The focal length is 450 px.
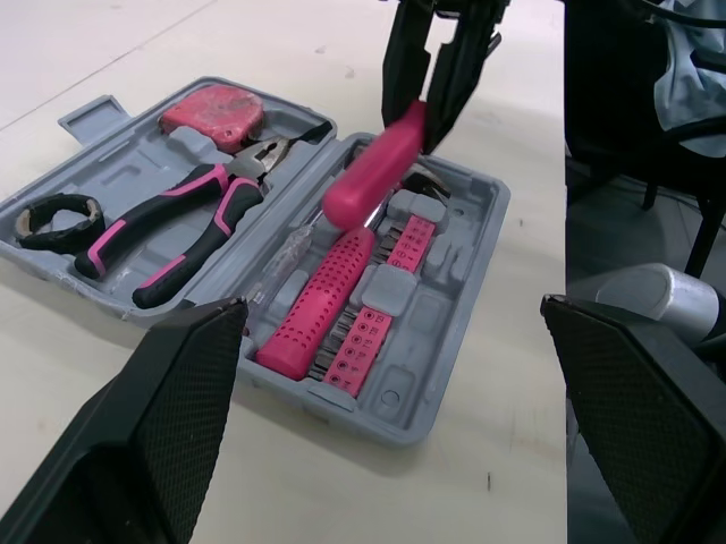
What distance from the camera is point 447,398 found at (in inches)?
8.12

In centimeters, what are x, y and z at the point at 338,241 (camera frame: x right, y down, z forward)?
(-1.5, -1.7, 24.4)

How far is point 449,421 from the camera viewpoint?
0.653 ft

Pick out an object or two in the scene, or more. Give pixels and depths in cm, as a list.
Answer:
- tool case [442, 374]: 19.7 cm
- pink-handled screwdriver [374, 181]: 19.1 cm

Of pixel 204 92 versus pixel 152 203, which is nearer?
pixel 152 203

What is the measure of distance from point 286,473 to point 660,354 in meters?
0.148

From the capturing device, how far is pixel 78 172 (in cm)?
26.0

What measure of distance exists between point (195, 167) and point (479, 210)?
0.184 meters

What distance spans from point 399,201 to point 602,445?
0.208m

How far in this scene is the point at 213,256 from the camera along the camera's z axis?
0.741 feet

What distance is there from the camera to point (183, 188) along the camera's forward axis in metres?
0.251

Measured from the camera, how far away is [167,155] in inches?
11.09

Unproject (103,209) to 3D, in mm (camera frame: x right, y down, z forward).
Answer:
(-146, -35, 245)

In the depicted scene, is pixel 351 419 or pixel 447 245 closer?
pixel 351 419

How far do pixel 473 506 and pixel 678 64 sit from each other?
954 millimetres

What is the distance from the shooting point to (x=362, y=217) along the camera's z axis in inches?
7.34

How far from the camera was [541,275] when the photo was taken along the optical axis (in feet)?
0.873

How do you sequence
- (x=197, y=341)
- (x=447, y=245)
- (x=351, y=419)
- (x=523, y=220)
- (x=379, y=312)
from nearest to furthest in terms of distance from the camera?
(x=197, y=341)
(x=351, y=419)
(x=379, y=312)
(x=447, y=245)
(x=523, y=220)
